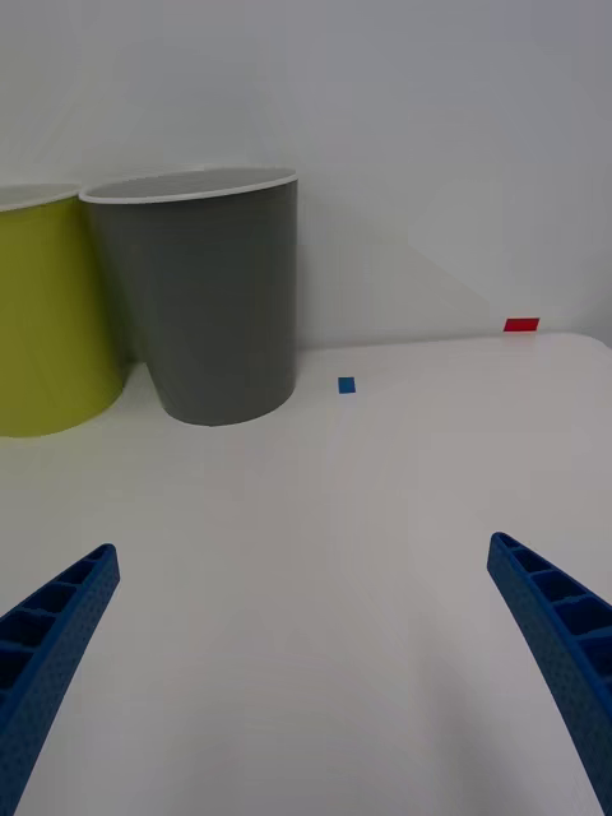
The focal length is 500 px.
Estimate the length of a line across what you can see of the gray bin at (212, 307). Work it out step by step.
Physical size ≈ 27.9 cm
Opposite edges: (188, 172), (188, 422)
Size in pixels = 422 - 172 = 250 px
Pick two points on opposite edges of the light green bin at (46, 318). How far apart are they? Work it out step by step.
Physical size ≈ 27.3 cm
Opposite edges: (65, 185), (65, 430)
Size in pixels = 430 - 185 = 245 px
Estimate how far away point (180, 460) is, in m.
0.484
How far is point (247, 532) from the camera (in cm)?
39.7
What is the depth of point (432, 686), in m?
0.282
